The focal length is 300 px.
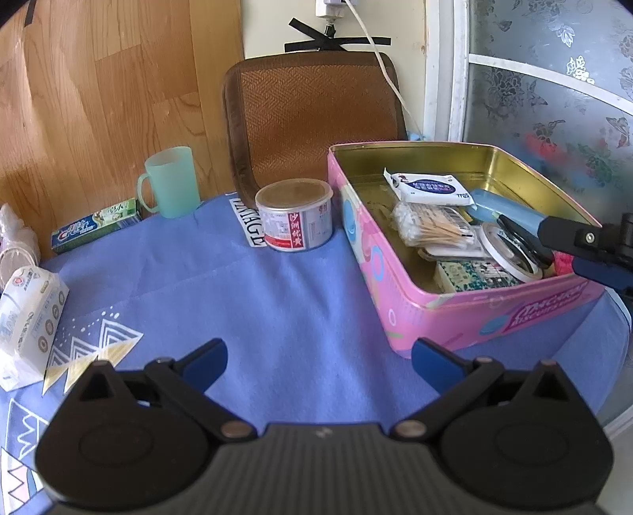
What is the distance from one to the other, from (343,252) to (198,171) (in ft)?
1.169

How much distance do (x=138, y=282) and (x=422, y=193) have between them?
349 mm

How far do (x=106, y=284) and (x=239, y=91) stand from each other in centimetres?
37.2

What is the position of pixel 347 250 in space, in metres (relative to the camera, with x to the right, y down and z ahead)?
(0.025, -0.023, 0.316)

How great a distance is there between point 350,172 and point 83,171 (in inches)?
19.32

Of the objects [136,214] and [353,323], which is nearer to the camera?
[353,323]

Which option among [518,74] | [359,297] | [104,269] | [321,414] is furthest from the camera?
[518,74]

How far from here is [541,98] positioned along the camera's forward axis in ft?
1.186

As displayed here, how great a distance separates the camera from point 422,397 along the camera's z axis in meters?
0.189

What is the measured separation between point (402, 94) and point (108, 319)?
68.7 centimetres

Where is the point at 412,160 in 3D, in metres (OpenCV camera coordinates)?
(0.137, -0.175, 0.423)

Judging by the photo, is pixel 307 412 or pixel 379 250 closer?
pixel 307 412

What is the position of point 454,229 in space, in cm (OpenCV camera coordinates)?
(12.4, -4.0, 26.0)

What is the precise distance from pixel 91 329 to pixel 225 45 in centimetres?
47.9

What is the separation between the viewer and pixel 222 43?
0.369m

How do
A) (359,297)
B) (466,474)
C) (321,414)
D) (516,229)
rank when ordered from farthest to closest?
(516,229), (359,297), (321,414), (466,474)

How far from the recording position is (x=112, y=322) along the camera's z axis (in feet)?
0.821

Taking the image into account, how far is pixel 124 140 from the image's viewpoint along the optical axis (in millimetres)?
399

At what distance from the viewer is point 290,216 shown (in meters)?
0.293

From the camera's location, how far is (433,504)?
36mm

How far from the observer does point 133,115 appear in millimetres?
381

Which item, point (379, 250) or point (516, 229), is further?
point (516, 229)

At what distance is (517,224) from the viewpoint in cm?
29.8
